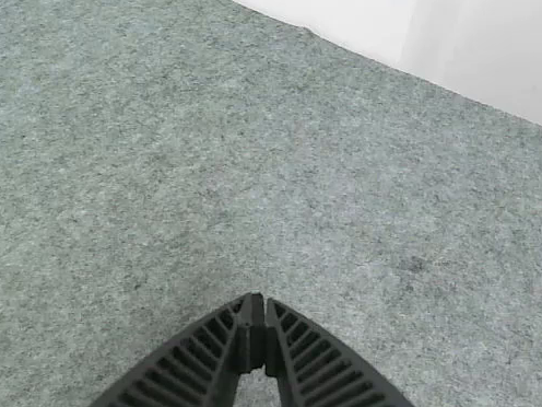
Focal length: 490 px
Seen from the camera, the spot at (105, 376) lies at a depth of 25.7 centimeters.
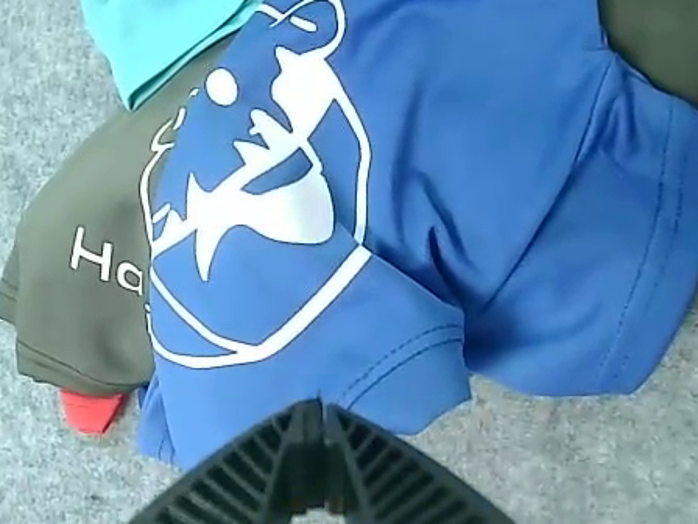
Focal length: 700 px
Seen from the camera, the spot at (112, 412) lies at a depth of 33.1 centimeters.
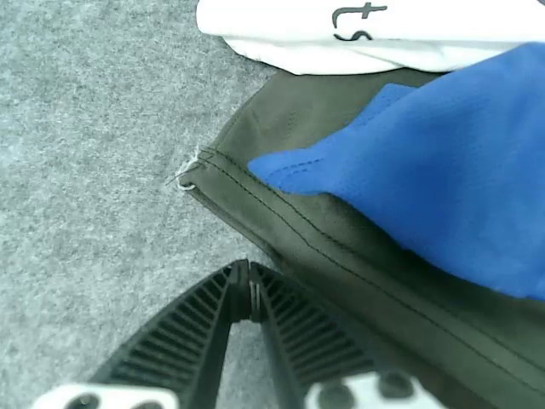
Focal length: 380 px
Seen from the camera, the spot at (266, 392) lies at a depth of 14.3 centimeters.
